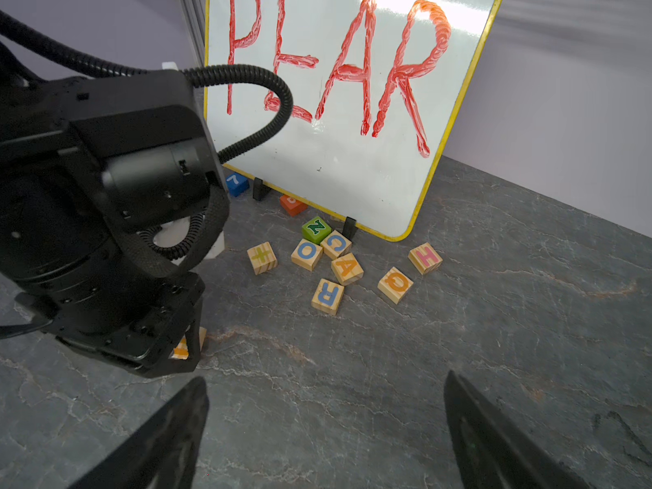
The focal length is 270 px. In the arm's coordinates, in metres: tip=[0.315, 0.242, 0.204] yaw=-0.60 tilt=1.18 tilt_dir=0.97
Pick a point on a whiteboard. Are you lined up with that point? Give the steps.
Whiteboard: at (357, 165)
Going straight down, the gripper lands at: (322, 454)
Error right in the picture ≈ 0.038 m
Error up in the picture ≈ 0.266 m
Picture right, in the arm's axes = (cos(yaw), sin(yaw)) = (cos(-0.60), sin(-0.60)) = (0.825, -0.565)
Picture up, in the arm's axes = (-sin(yaw), cos(yaw)) = (0.565, 0.825)
Move = error right × picture right + error up × picture up = 0.038 × (0.825, -0.565) + 0.266 × (0.565, 0.825) = (0.182, 0.198) m
Target = tip + move = (0.315, 0.242) + (0.182, 0.198) = (0.497, 0.440) m
Length of the move = √(0.182² + 0.198²) = 0.269 m
Lined up (within 0.02 m)? 0.269 ≥ 0.02, so no
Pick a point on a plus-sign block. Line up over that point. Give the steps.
Plus-sign block: at (262, 253)
Going straight down, the gripper lands at: (322, 454)
Error right in the picture ≈ -0.080 m
Error up in the picture ≈ 0.189 m
Picture right, in the arm's axes = (cos(yaw), sin(yaw)) = (cos(-0.60), sin(-0.60)) = (0.825, -0.565)
Picture up, in the arm's axes = (-sin(yaw), cos(yaw)) = (0.565, 0.825)
Move = error right × picture right + error up × picture up = -0.080 × (0.825, -0.565) + 0.189 × (0.565, 0.825) = (0.041, 0.201) m
Target = tip + move = (0.315, 0.242) + (0.041, 0.201) = (0.356, 0.443) m
Length of the move = √(0.041² + 0.201²) = 0.205 m
Lined up to begin with (within 0.02 m)? 0.205 ≥ 0.02, so no
